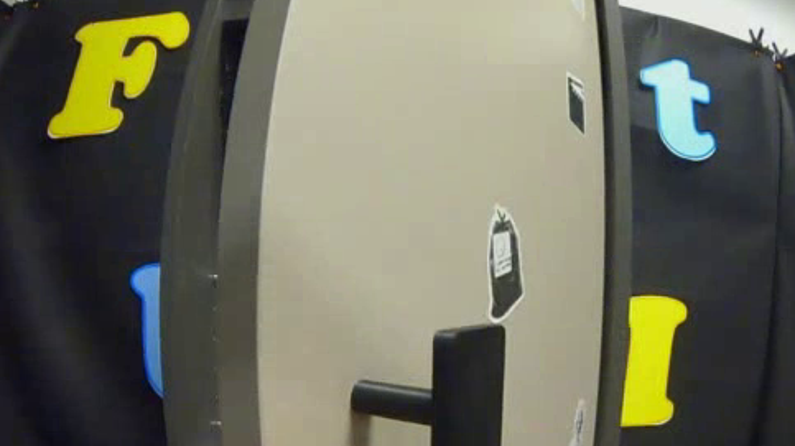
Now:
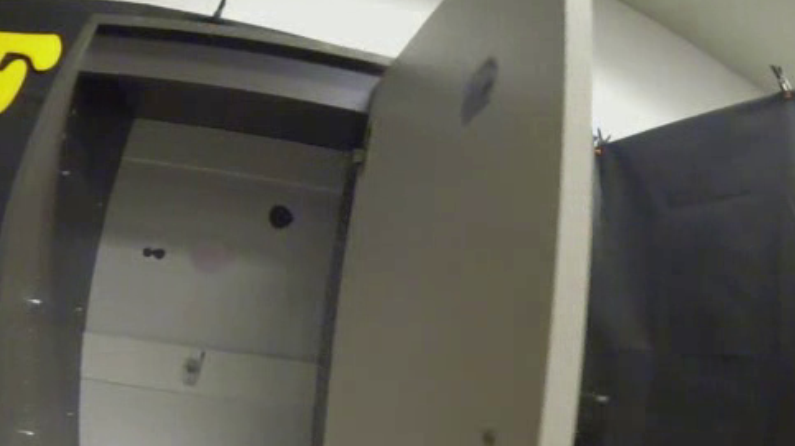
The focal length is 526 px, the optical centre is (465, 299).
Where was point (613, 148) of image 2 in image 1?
[793, 62]
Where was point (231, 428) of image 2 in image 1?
hidden
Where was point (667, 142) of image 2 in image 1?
out of view
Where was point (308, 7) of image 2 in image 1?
out of view
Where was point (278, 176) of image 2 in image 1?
hidden
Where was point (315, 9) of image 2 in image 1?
out of view
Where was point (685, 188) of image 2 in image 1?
out of view
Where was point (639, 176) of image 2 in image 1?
out of view
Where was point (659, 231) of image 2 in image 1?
out of view
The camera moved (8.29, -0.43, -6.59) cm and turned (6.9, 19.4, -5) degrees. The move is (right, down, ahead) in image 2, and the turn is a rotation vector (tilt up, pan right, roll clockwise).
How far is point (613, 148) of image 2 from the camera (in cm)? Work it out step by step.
Match in image 1: (793, 62)
Lens distortion: too large to triangulate
Estimated depth ≈ 139.9 cm
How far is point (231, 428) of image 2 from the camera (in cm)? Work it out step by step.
Match in image 1: hidden, so can't triangulate
Estimated depth ≈ 65.1 cm
